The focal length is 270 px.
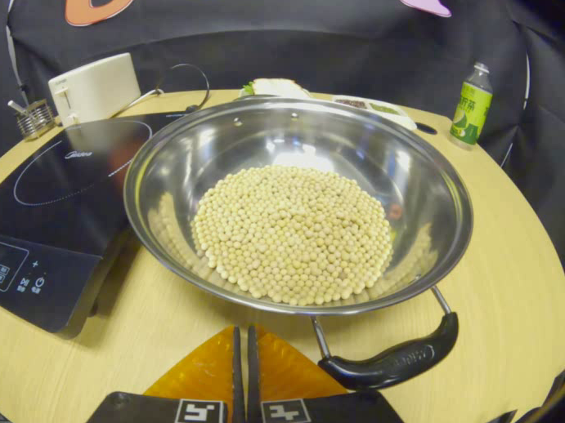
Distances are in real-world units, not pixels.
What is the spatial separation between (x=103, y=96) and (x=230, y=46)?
0.393m

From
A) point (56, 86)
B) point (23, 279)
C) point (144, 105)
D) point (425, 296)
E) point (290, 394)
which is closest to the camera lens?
point (290, 394)

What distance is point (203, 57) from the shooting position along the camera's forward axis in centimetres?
62.0

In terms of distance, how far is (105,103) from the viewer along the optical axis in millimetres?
426

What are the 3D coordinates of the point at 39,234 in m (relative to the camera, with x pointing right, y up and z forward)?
(-0.209, -0.019, 0.155)

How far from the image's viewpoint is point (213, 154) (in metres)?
0.264

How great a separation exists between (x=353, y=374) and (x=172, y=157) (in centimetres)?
24.2

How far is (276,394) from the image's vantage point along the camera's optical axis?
0.248 feet

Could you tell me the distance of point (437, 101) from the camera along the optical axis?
675 mm

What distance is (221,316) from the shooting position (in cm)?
17.6

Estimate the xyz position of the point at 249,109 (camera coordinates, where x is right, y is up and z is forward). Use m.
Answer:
(-0.033, 0.134, 0.280)

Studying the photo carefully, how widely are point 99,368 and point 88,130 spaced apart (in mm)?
381

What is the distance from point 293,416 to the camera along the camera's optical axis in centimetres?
5.5

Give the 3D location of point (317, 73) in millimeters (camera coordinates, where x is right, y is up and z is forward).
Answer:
(118, 449, 661)

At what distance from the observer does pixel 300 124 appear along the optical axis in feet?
0.962

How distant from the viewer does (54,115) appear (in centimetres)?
54.1

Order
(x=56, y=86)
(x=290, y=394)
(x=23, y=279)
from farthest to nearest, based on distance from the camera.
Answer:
(x=56, y=86) → (x=23, y=279) → (x=290, y=394)

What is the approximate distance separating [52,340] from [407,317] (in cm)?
29.7

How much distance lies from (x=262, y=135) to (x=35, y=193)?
0.901 feet

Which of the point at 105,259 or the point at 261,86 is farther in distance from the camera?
the point at 261,86

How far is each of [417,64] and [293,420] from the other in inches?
35.13

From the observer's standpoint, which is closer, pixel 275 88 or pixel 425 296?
pixel 425 296

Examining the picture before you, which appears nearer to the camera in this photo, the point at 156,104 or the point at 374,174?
the point at 374,174
